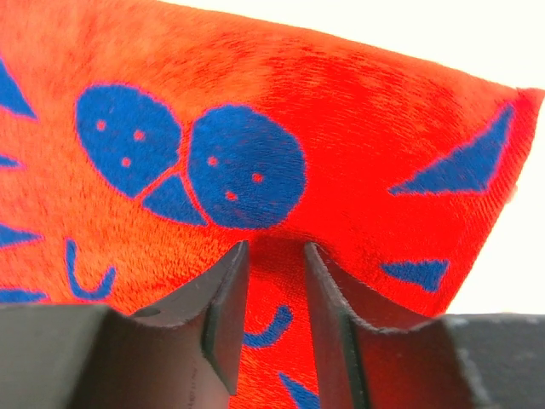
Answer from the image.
Prompt: How far away does pixel x=203, y=343 sit from the point where this was shot (cm)? Format: JSON
Response: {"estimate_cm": 6.5}

Prompt: Depth comparison between pixel x=506, y=348 and pixel x=235, y=216: which is farther? Format: JSON
Response: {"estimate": "pixel x=235, y=216"}

Prompt: How far apart, point to point, are pixel x=74, y=136 and pixel x=203, y=343 (cm)? Format: JSON
Response: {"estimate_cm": 13.9}

Prompt: Give me the depth of pixel x=74, y=136. Use cm. Format: JSON
Response: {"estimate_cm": 15.8}

